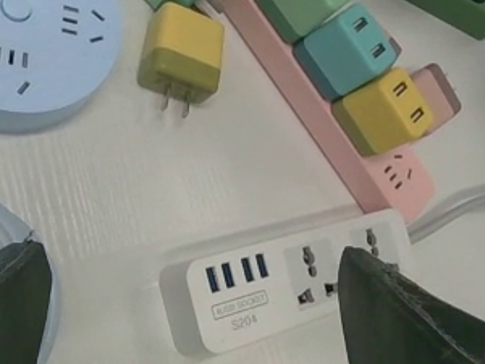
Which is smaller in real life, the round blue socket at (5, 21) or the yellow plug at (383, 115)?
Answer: The yellow plug.
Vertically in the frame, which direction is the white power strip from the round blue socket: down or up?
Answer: Down.
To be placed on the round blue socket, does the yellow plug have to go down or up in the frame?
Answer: Up.
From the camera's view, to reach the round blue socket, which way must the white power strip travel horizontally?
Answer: Left.
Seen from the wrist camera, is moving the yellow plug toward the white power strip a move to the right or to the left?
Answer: Left.
